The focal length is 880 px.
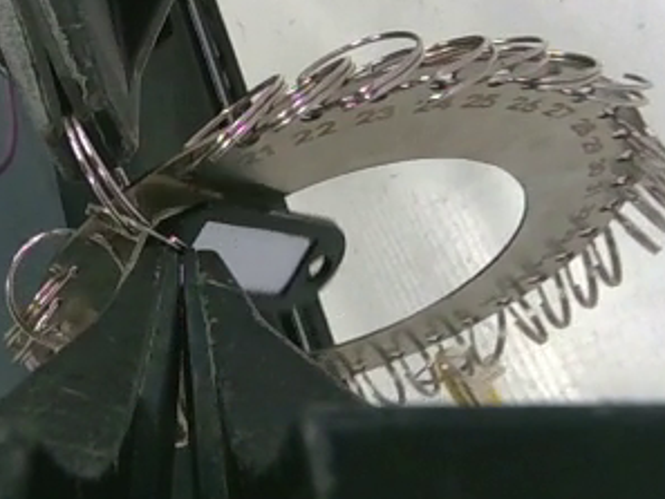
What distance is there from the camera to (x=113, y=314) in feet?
0.355

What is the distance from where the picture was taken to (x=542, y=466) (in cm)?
3.5

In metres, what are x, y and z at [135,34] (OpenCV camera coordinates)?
(-0.040, -0.044, 0.174)

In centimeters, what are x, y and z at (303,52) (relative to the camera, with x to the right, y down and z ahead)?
(-1.7, -11.4, 50.7)

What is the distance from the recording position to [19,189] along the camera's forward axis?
0.618m

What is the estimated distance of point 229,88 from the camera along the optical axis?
0.539 m

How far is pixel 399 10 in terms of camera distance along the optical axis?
1.566 ft

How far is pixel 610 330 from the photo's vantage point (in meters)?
0.390

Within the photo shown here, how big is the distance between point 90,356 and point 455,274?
34.7 cm

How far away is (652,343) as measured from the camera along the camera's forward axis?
381mm

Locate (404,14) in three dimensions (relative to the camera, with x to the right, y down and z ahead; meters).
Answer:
(0.038, -0.127, 0.475)

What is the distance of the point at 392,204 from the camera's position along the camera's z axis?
45.6 centimetres

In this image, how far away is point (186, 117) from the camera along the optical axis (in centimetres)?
54.0
